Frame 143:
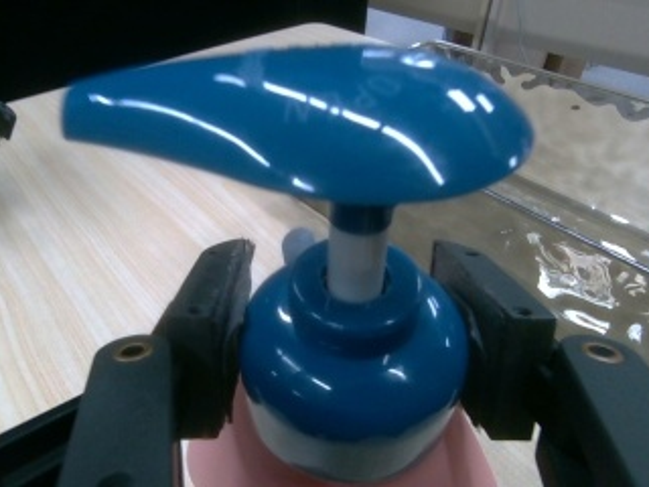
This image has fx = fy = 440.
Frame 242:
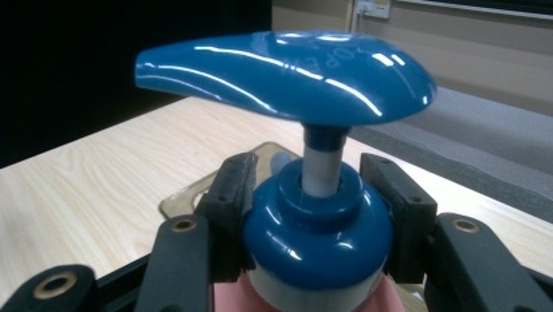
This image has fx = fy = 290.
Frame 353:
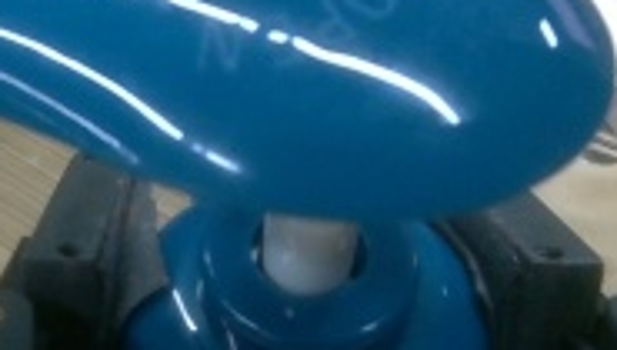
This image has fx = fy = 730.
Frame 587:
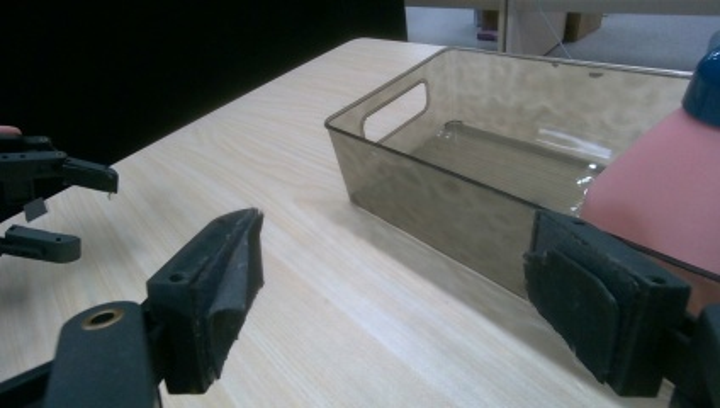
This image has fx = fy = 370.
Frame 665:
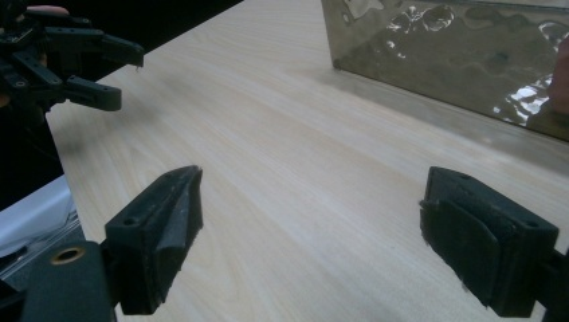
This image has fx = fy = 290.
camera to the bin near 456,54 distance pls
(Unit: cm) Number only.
19.0

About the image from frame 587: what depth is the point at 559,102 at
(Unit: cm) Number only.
29.3

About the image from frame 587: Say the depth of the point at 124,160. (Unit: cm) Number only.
48.1

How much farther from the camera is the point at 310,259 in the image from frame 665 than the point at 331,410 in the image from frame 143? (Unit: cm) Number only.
10.4

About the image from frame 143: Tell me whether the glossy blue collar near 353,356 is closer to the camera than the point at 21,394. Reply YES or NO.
YES

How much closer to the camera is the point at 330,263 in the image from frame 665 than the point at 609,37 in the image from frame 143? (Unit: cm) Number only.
128.3

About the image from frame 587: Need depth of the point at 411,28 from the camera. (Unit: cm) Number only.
272.9

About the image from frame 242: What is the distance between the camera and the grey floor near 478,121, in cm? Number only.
187.7

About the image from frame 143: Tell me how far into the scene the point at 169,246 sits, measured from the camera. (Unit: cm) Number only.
27.9

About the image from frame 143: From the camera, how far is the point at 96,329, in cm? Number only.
22.8

